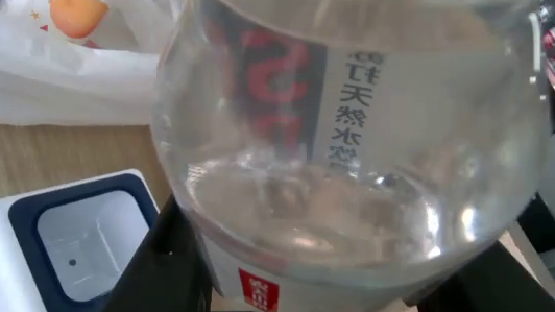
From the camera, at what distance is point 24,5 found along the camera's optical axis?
23.1 cm

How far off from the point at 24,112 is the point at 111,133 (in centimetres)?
8.2

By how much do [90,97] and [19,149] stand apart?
70 millimetres

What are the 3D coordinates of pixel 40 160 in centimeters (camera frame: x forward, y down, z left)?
(27.9, 0.4, 19.9)

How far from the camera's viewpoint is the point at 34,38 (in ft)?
0.79

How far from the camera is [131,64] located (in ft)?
1.00

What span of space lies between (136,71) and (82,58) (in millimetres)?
48

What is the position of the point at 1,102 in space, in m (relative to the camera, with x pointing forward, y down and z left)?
(0.255, -0.041, 0.211)

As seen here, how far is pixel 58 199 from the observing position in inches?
9.71

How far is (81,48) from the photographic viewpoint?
0.883 ft

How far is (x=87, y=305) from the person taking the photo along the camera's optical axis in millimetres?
235

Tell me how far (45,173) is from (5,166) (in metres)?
0.03

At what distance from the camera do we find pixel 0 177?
25.0cm

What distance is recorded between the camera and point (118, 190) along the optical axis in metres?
0.30

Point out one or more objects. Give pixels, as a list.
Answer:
- bottle [357,136]
- scanner [65,261]
